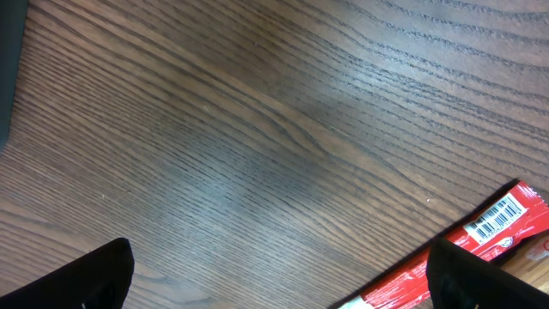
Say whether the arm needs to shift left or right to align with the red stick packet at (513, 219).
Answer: Right.
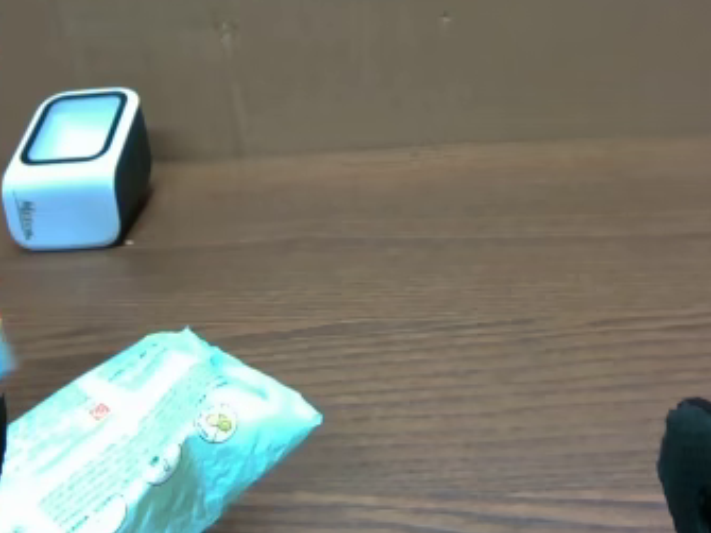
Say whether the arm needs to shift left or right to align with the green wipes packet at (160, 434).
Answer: Left.
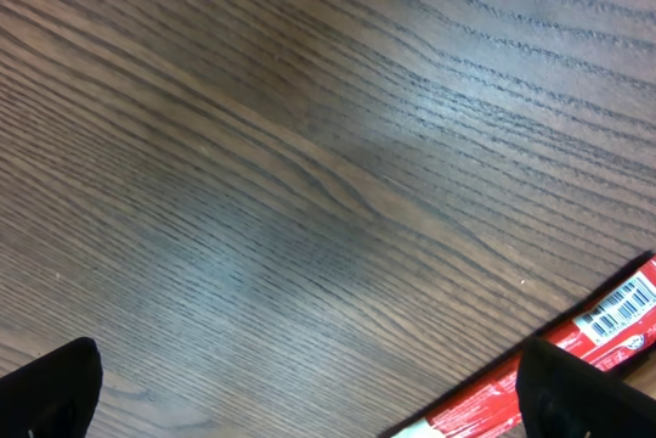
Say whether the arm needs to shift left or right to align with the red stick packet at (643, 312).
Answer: Right.
